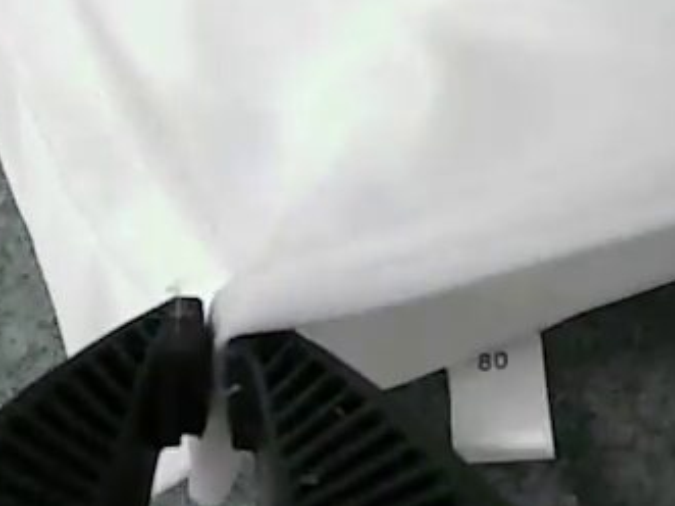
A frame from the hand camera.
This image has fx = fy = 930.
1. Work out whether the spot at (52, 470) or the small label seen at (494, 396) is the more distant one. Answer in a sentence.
The more distant is the small label seen at (494, 396).
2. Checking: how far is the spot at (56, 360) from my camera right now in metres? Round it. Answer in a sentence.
The camera is 0.16 metres from the spot at (56, 360).
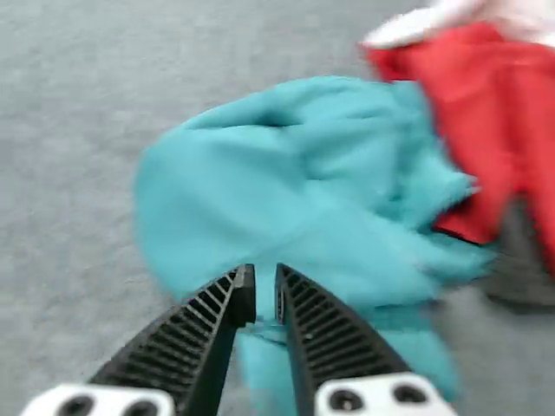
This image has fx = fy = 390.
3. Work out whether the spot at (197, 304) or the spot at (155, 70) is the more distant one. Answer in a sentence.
The more distant is the spot at (155, 70).
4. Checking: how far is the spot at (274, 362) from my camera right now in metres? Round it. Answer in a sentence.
The camera is 0.16 metres from the spot at (274, 362).
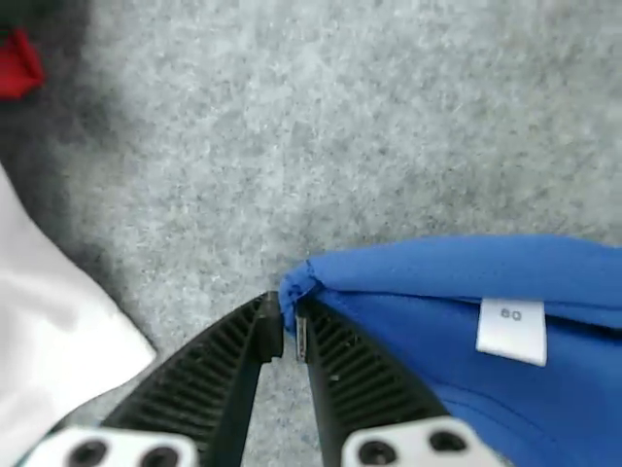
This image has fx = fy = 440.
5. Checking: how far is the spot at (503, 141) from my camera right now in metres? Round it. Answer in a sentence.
The camera is 0.12 metres from the spot at (503, 141).
